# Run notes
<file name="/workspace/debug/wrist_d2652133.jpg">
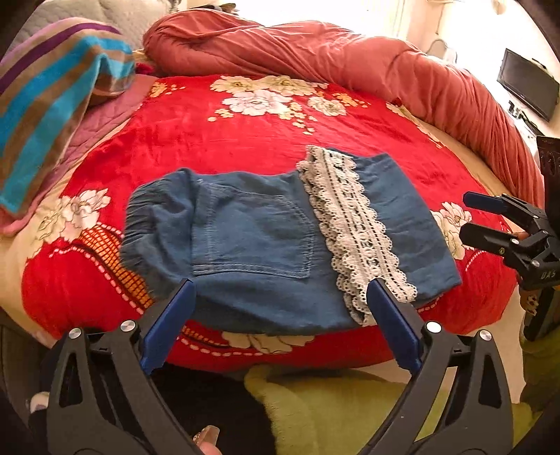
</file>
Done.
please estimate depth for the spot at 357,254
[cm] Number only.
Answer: 18.8
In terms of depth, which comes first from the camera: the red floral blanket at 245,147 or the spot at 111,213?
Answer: spot at 111,213
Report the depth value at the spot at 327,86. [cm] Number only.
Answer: 58.7
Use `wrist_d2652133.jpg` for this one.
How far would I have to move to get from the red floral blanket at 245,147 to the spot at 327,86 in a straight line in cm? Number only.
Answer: 47.4
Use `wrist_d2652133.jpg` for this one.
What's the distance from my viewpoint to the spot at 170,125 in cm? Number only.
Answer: 34.1
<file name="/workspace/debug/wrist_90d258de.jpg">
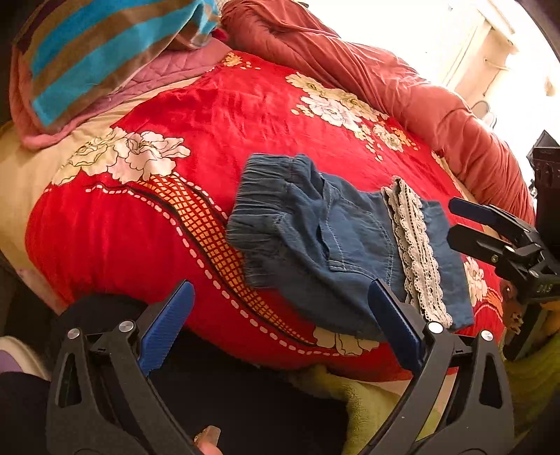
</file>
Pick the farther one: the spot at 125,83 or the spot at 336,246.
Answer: spot at 125,83
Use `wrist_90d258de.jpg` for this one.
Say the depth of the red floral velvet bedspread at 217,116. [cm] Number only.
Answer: 28.0
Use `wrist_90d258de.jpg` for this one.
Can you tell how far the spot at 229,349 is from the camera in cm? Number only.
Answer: 14.6
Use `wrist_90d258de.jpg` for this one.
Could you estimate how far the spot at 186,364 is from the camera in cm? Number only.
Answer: 12.5
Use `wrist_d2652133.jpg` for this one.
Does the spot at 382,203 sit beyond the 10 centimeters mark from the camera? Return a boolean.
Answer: true
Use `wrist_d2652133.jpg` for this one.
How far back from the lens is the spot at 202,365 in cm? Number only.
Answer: 15.4
